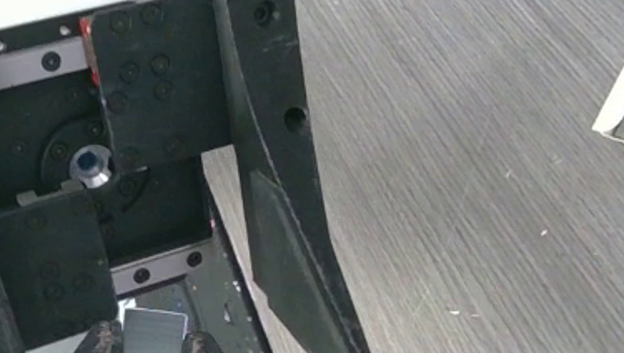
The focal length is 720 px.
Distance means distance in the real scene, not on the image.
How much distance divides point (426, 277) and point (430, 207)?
3.7 centimetres

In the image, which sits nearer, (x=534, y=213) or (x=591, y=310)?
(x=591, y=310)

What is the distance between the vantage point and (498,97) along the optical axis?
0.384 metres

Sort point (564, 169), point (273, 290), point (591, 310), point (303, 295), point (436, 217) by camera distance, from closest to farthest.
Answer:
point (303, 295) → point (273, 290) → point (591, 310) → point (564, 169) → point (436, 217)

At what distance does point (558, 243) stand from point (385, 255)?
0.092 m

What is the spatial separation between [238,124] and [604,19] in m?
0.208

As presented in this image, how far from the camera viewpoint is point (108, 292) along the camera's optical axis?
0.738 feet

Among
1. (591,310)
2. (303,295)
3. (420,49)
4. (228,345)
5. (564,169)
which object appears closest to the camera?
(303,295)

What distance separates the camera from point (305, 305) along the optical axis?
21.0 centimetres

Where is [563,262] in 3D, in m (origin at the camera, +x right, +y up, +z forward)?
(0.108, -0.039, 0.342)

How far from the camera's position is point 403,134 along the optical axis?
0.417m

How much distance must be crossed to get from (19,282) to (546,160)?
248mm

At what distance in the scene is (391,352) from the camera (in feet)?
1.269

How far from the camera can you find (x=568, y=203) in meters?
0.347

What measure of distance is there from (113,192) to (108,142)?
22mm

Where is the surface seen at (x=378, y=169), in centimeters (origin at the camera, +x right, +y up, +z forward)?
(3.5, 0.3, 42.2)

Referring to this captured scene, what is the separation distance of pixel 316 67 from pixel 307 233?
0.285m

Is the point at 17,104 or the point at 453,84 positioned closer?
the point at 17,104

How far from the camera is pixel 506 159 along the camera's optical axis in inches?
14.65

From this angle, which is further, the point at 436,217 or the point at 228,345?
the point at 228,345

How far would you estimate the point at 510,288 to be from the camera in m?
0.354

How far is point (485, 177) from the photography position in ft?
1.236

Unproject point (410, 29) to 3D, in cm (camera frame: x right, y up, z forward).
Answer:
(5.2, 8.1, 43.3)
